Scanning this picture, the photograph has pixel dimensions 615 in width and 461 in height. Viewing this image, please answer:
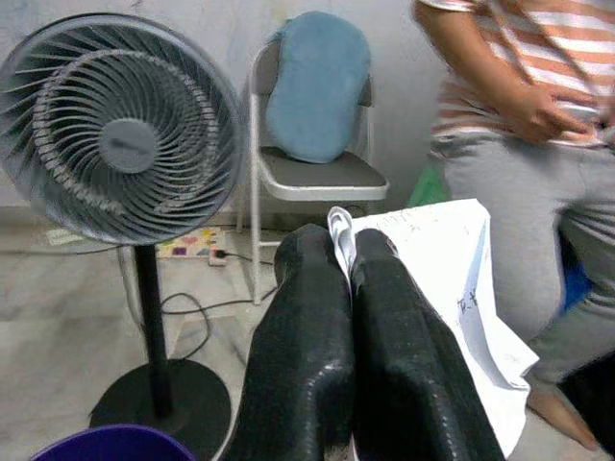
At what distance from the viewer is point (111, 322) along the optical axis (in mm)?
1042

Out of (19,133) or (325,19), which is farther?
(325,19)

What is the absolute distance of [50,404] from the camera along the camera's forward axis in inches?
33.35

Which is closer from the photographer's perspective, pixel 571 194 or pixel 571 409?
pixel 571 194

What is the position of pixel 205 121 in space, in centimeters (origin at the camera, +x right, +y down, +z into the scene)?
(-11.9, -12.6, 46.0)

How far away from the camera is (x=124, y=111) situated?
431 mm

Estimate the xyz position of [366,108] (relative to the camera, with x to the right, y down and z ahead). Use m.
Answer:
(0.200, -0.400, 1.300)

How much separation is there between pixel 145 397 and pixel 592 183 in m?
1.03

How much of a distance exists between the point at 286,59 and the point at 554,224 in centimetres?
85.6

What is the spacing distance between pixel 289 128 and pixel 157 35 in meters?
0.79

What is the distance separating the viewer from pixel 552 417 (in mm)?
960

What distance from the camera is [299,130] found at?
1.19 m

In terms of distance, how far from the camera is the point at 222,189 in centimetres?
49.3

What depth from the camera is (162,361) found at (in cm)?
77.0

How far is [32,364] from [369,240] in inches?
43.25

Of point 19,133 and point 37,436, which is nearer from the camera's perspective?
point 19,133

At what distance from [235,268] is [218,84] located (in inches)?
36.48

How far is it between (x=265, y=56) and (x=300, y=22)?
5.70 inches

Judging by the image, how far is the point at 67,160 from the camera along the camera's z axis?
1.439 feet

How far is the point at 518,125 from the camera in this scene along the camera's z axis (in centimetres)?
71.0

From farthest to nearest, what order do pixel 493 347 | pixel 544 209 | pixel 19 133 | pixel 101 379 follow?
pixel 101 379
pixel 544 209
pixel 19 133
pixel 493 347

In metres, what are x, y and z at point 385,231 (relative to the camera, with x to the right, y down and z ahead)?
(0.024, 0.001, 0.119)

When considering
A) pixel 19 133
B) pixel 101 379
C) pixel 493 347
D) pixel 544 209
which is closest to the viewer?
pixel 493 347
